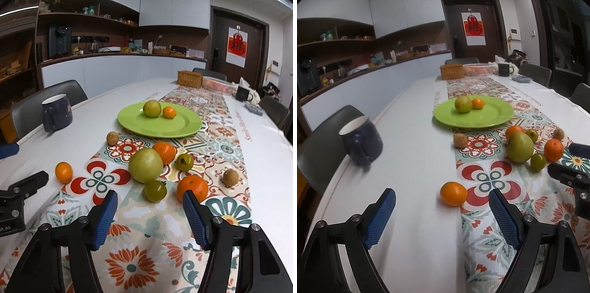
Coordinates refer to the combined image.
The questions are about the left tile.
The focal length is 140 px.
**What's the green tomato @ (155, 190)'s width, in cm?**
3.2 centimeters

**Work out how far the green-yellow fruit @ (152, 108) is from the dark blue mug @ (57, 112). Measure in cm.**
25.6 centimeters

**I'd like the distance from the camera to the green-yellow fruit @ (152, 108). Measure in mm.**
345 millimeters

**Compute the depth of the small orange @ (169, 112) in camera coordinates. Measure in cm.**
35.8 centimeters

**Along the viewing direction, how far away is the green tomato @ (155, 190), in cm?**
17.1 centimeters

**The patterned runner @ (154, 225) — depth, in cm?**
15.4 centimeters

